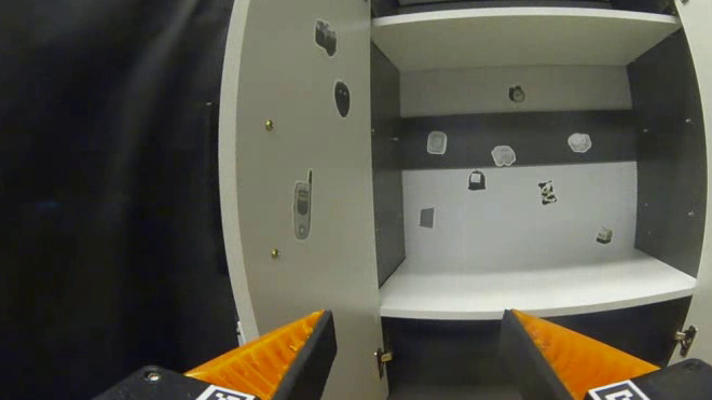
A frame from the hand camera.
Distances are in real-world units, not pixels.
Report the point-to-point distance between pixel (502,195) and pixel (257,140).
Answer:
~543 millimetres
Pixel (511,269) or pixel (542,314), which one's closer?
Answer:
Pixel (542,314)
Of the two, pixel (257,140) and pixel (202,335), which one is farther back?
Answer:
Pixel (202,335)
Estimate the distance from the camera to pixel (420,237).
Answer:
~682 millimetres
